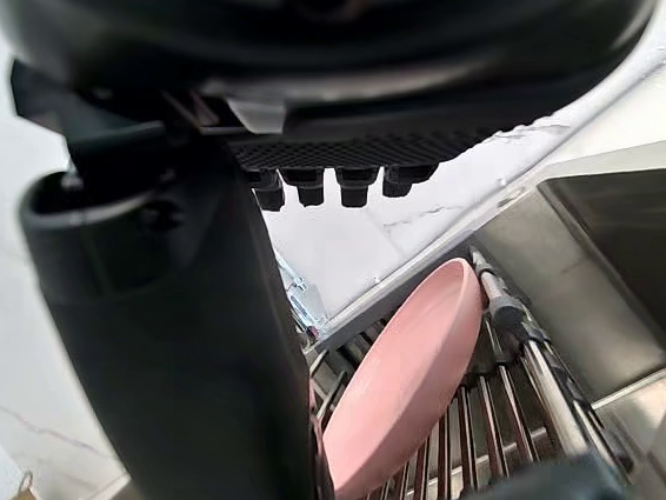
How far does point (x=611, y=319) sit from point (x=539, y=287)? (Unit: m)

about 0.059 m

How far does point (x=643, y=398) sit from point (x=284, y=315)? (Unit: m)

about 0.371 m

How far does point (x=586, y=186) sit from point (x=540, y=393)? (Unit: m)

about 0.175 m

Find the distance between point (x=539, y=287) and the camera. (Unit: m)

about 0.312 m

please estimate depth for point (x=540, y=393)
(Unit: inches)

about 5.0 in

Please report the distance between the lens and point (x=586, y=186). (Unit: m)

about 0.241 m

